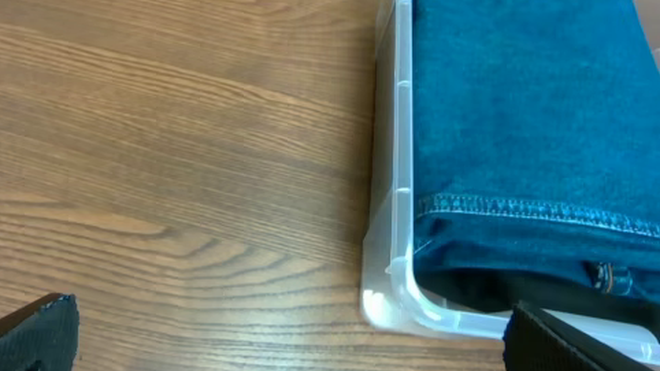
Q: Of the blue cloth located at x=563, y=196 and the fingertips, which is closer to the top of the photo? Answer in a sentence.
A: The blue cloth located at x=563, y=196 is nearer the top of the photo than the fingertips.
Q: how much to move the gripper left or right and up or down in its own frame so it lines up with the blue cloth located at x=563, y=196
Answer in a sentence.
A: It's 17.5 cm to the right and 7.1 cm down.
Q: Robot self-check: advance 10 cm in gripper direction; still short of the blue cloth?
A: Yep
